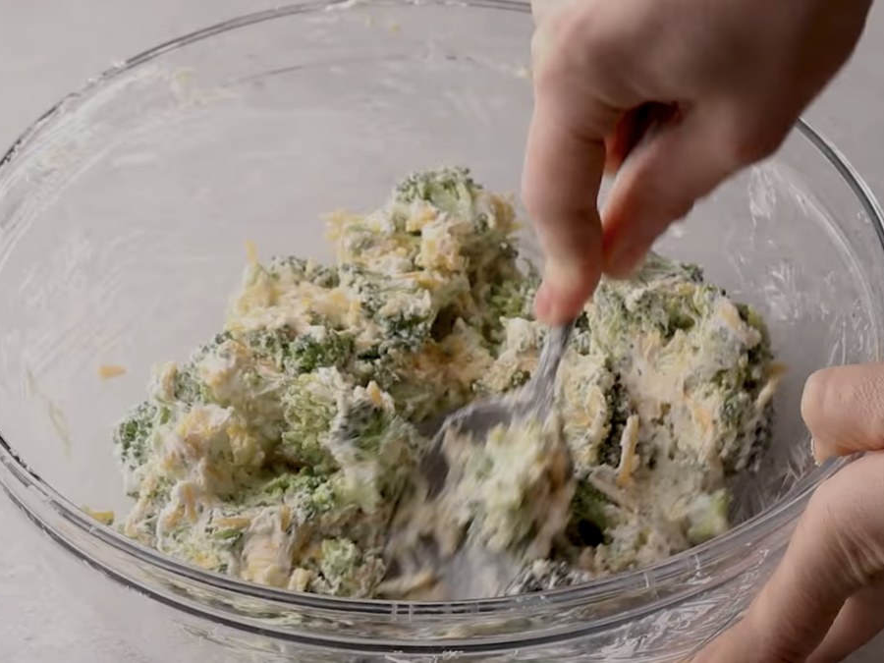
Measured from the camera, the fork handle located at <549, 365> is 45.0 cm away.
